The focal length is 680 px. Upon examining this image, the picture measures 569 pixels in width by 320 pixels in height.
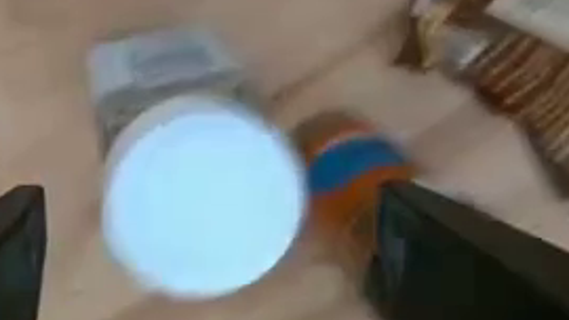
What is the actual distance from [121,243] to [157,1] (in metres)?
0.115

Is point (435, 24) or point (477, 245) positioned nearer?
point (477, 245)

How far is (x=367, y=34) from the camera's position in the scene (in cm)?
26.3

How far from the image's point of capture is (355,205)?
0.228 m

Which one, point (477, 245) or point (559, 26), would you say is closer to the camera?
point (477, 245)

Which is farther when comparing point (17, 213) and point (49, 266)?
point (49, 266)

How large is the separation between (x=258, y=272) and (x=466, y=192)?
0.538 feet

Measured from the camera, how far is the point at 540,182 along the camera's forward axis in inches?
12.18

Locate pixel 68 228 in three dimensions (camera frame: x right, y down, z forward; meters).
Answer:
(-0.085, 0.027, 0.261)

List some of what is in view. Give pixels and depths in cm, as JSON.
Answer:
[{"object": "orange-capped jar", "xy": [348, 173], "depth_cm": 23.6}, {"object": "white cap", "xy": [197, 194], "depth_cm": 15.1}]

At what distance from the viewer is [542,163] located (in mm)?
194

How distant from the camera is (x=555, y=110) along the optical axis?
0.193m

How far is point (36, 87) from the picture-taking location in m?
0.236

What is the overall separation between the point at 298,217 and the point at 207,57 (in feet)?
0.203

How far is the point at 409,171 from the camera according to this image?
237 millimetres

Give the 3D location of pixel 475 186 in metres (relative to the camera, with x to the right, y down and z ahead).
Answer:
(0.075, 0.010, 0.302)

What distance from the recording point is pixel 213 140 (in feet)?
0.488

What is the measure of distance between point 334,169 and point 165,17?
7.9 cm
